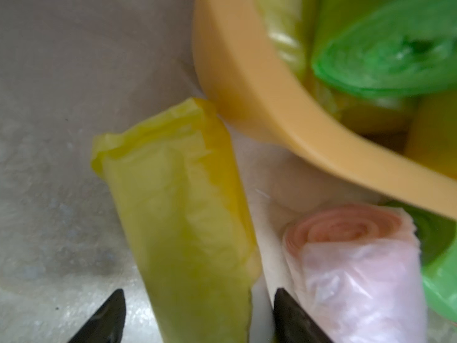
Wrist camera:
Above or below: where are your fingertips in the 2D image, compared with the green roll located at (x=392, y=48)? below
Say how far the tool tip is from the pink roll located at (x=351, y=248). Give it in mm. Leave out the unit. 66
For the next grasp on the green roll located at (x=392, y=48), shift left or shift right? right
